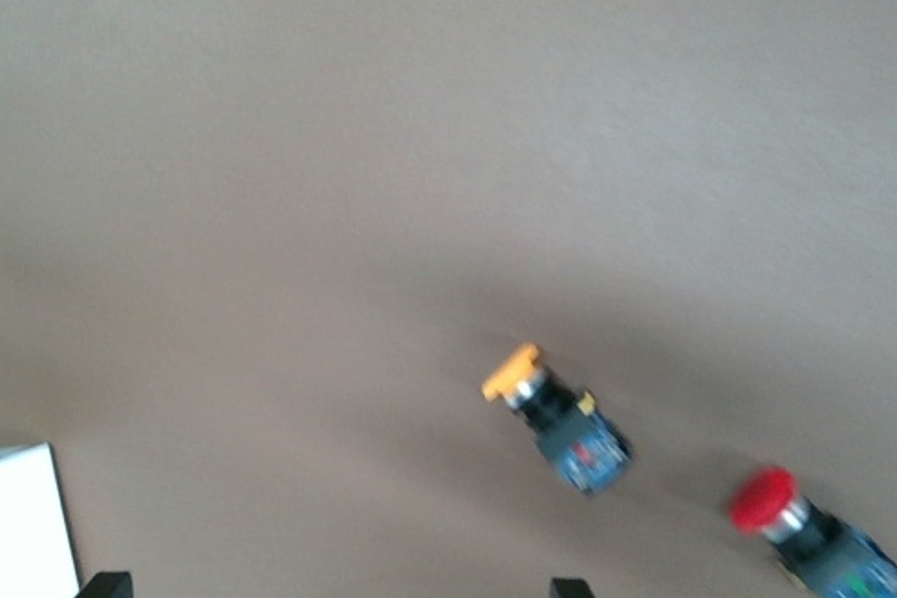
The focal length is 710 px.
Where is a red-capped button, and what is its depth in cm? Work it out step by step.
Location: (769, 489)
Endpoints: (735, 526), (790, 472)
Size in pixels = √((790 - 735)² + (526 - 472)²) = 77 px
True size ≈ 3.8 cm
Depth = focal length · true size / size in pixels = 710 · 3.8 / 77 = 35.0 cm
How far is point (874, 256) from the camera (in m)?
0.334
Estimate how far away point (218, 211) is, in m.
0.453
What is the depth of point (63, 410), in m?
0.525
